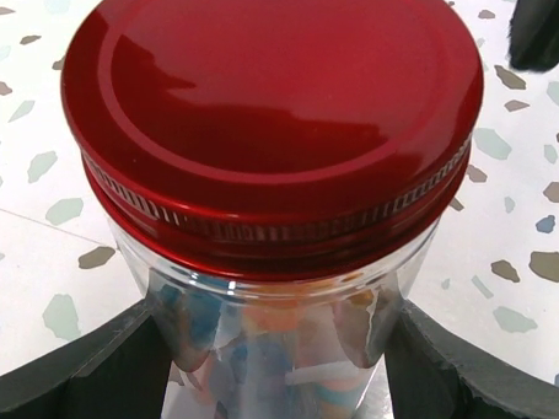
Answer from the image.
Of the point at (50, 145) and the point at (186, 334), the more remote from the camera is the point at (50, 145).
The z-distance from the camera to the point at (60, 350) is ten centimetres.
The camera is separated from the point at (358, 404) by fifteen centimetres.
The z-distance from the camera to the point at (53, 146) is twenty-two centimetres.
